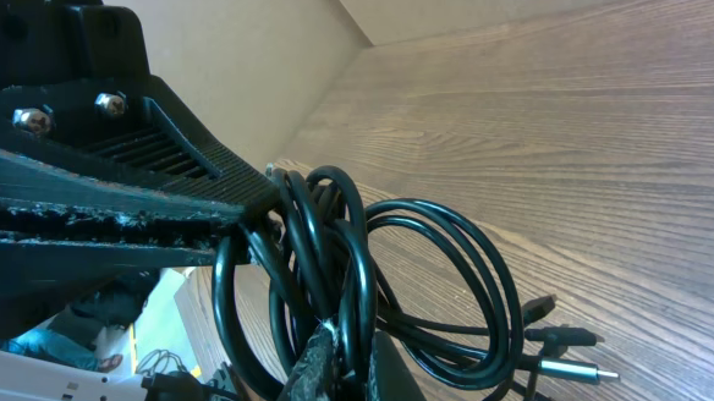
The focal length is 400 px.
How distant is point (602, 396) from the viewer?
0.300 metres

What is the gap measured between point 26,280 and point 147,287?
12.435 ft

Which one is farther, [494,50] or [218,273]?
[494,50]

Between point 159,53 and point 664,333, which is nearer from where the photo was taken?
point 664,333

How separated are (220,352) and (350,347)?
2.239ft

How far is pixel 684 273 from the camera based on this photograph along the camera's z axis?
1.020 ft

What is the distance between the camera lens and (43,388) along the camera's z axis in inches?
13.97

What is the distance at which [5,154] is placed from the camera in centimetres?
8.6

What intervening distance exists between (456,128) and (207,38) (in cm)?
64.6

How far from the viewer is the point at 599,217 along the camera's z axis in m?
0.383

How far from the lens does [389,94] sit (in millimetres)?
827

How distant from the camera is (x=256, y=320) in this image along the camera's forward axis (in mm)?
667

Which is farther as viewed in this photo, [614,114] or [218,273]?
[614,114]

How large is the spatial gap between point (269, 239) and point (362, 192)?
23.06 inches

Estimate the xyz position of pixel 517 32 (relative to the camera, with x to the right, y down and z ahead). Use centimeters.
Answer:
(26.9, -28.1, 65.7)

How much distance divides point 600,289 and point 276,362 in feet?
1.418

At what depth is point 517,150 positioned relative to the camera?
504 mm

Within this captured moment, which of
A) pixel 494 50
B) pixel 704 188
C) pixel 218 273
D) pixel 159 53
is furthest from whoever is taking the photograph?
pixel 159 53

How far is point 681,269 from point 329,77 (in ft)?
3.039

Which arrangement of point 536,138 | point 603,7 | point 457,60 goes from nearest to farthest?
point 536,138 < point 603,7 < point 457,60

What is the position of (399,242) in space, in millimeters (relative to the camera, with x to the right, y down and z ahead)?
(58, 58, 549)

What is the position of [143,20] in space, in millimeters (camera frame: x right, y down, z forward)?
(-457, -387, 856)

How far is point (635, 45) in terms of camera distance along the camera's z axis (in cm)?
47.7
